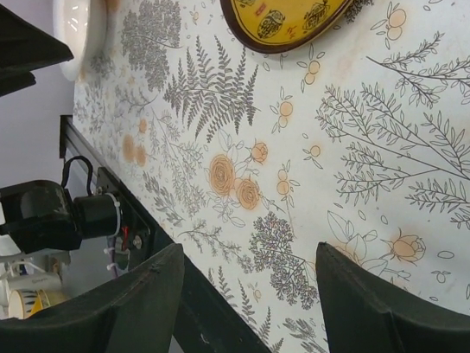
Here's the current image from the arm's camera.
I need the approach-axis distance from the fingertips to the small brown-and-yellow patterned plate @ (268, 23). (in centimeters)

19.1 cm

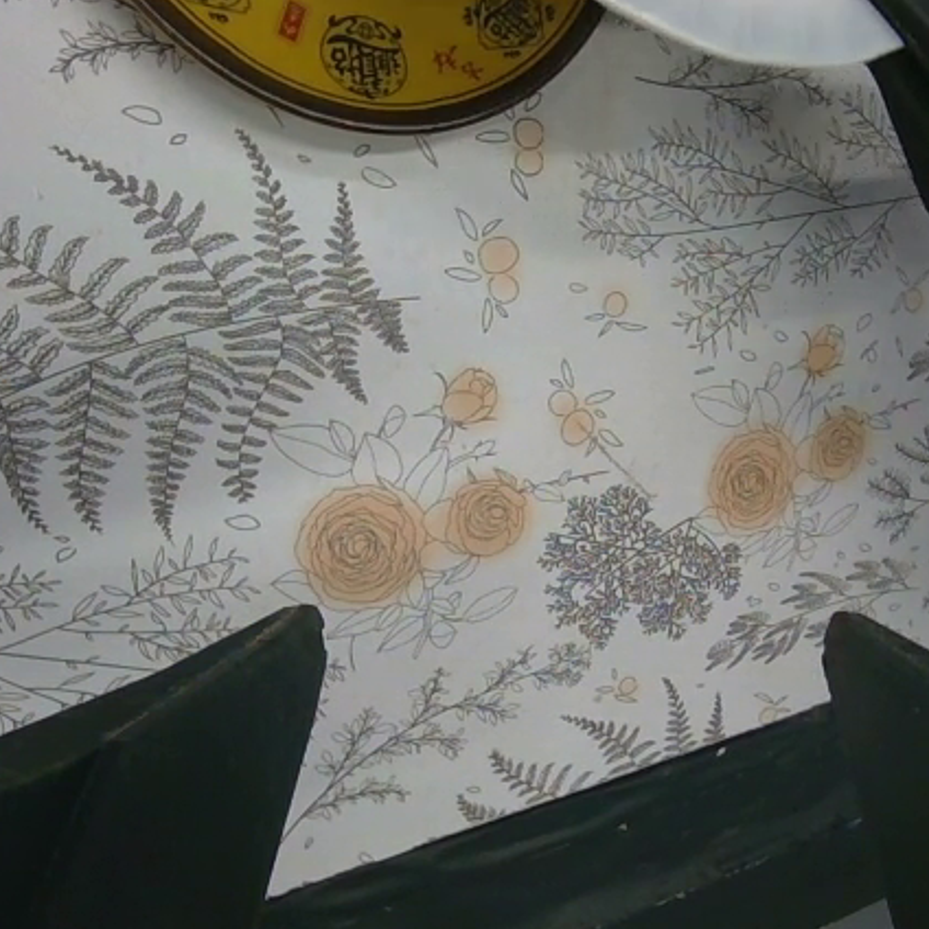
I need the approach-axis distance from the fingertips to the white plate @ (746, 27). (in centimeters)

13.7 cm

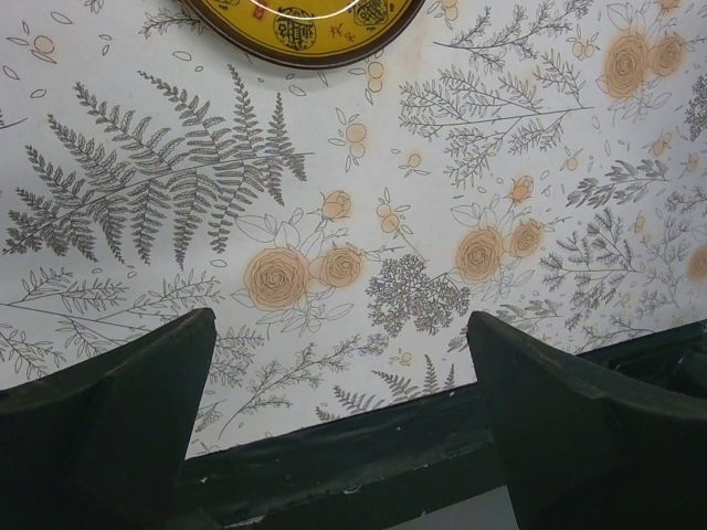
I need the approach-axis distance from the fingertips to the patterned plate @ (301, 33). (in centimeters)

15.3 cm

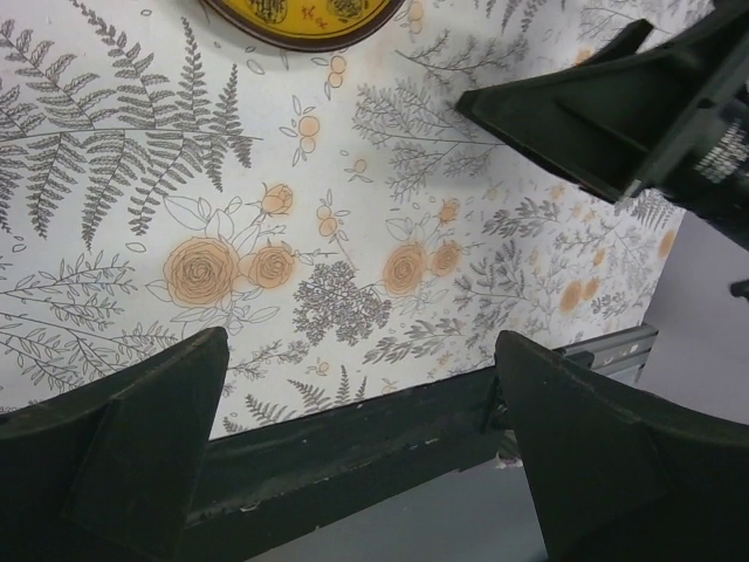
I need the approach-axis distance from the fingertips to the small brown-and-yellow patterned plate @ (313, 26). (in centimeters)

15.9 cm

